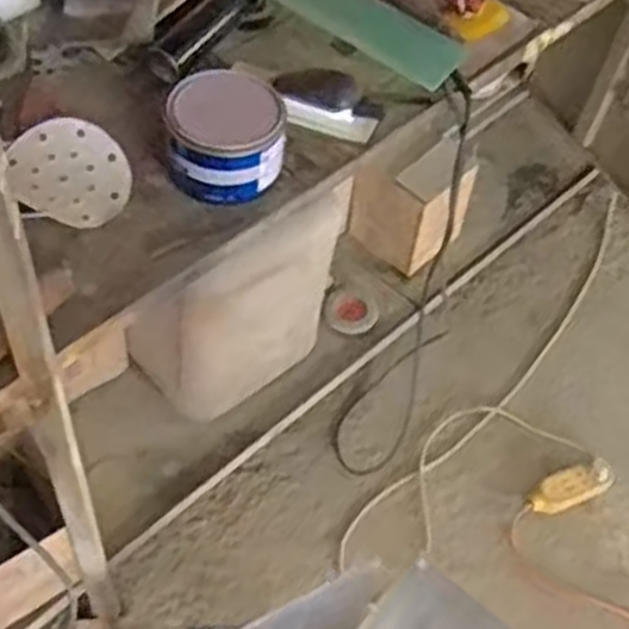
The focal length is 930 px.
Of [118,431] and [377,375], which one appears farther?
[377,375]

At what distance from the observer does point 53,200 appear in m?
1.027

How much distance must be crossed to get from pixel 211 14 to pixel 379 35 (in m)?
0.216

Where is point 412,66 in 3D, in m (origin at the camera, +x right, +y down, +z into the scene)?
(0.125, -0.316, 1.180)

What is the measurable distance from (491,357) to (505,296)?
13.7 cm

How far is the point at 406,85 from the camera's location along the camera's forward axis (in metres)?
1.183

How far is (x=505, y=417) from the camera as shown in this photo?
1.692 meters

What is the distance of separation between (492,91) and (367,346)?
671 mm

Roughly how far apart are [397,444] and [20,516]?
2.121 feet

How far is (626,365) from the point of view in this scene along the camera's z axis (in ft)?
5.823

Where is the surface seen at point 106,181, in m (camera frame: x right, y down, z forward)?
(-0.233, -0.149, 1.036)

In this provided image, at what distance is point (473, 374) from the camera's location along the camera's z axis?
1.765 meters

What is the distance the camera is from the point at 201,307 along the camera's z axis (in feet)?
4.069

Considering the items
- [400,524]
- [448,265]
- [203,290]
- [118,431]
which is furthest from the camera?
[448,265]

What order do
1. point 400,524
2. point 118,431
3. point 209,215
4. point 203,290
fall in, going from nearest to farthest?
point 209,215 < point 203,290 < point 118,431 < point 400,524

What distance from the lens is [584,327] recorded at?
71.45 inches

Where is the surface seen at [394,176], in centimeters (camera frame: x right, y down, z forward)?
(13.8, -23.6, 159.7)

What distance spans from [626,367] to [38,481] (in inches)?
43.20

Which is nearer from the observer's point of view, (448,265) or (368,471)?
(368,471)

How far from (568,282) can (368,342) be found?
49.3cm

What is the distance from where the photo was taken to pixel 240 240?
1023mm

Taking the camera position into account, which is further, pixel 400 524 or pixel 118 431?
pixel 400 524

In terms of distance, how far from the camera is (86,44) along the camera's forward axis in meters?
1.155
